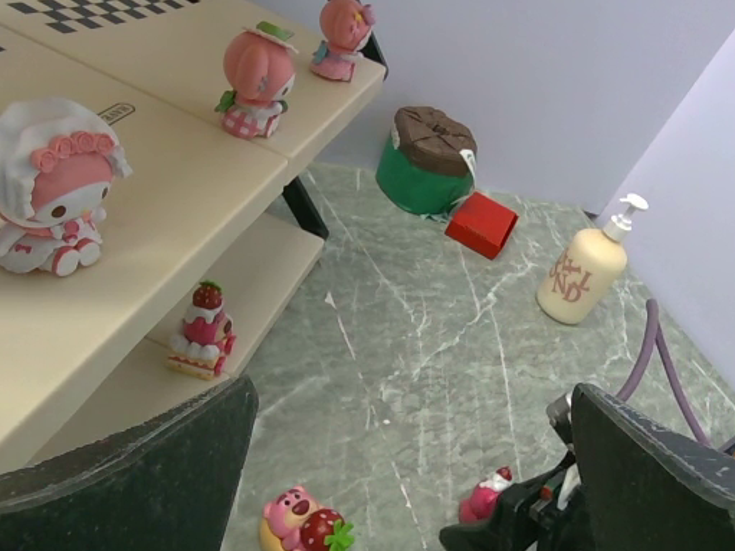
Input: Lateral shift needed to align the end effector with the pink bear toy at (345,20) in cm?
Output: 6.3 cm to the left
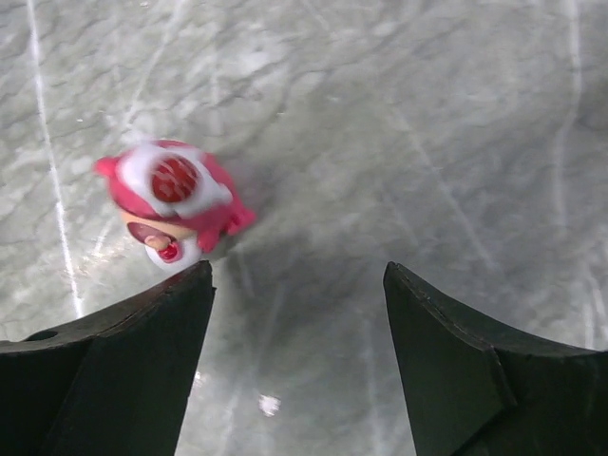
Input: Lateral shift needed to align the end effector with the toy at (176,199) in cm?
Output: 3.6 cm to the left
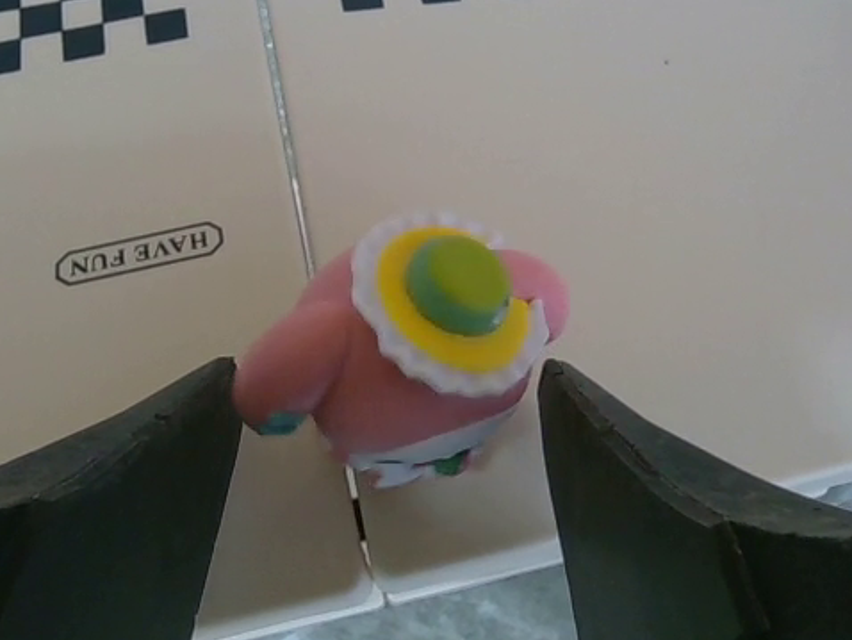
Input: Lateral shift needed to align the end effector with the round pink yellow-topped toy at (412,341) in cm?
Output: 0.5 cm to the right
